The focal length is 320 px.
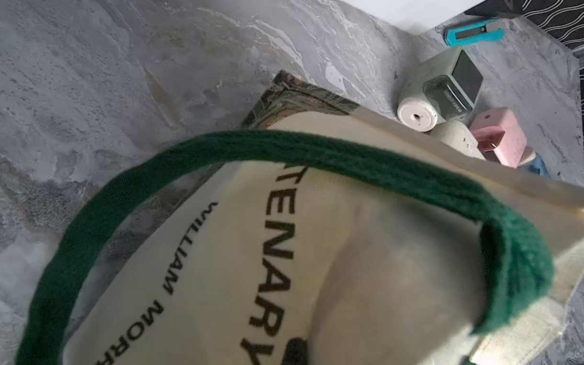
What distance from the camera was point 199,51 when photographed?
0.963 ft

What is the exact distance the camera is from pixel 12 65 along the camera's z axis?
236mm

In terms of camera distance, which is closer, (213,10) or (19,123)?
(19,123)

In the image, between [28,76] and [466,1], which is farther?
[466,1]

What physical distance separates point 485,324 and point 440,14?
392 millimetres

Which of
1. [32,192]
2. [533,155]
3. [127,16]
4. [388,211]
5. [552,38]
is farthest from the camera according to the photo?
[552,38]

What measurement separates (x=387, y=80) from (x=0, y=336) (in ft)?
1.364

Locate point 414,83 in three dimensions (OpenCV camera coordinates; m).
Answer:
(0.146, -0.110, 0.370)

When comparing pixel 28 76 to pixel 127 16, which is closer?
pixel 28 76

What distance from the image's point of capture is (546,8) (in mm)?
585

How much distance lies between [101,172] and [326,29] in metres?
0.261

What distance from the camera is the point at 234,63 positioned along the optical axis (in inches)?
12.11

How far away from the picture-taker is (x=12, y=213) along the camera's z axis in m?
0.229

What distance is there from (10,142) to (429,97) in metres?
0.369

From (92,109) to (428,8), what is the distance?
35.5cm

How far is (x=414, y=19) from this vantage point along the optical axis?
0.385 meters

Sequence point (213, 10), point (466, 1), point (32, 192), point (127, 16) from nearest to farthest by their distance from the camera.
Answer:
point (32, 192) → point (127, 16) → point (213, 10) → point (466, 1)

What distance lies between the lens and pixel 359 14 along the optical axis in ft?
1.256

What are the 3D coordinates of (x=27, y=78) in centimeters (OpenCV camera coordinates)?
(-18.4, -6.9, 23.9)

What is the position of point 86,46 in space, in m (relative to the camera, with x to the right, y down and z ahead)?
(-0.155, -0.097, 0.256)

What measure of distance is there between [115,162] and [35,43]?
93 mm

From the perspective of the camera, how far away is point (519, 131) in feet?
1.448

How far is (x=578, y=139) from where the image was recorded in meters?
0.646
